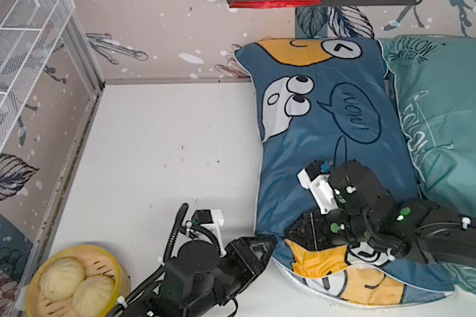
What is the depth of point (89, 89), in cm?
125.9
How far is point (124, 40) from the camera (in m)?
1.179
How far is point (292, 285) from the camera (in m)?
0.833
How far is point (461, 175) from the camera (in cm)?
87.6
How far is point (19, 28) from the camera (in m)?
0.891
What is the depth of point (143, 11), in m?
1.110
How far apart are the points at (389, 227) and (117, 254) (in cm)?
56.7
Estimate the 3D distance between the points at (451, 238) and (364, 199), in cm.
13.2
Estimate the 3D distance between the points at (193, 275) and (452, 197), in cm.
51.0
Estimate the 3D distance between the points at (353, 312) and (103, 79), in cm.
88.5
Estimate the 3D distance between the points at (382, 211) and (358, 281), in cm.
25.5
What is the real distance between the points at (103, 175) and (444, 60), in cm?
84.0
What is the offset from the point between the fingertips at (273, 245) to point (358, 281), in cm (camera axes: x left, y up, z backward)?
-15.7, -8.0, -5.0
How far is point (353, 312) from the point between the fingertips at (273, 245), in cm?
20.4
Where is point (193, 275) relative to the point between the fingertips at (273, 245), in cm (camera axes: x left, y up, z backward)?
9.8, 1.6, 20.1
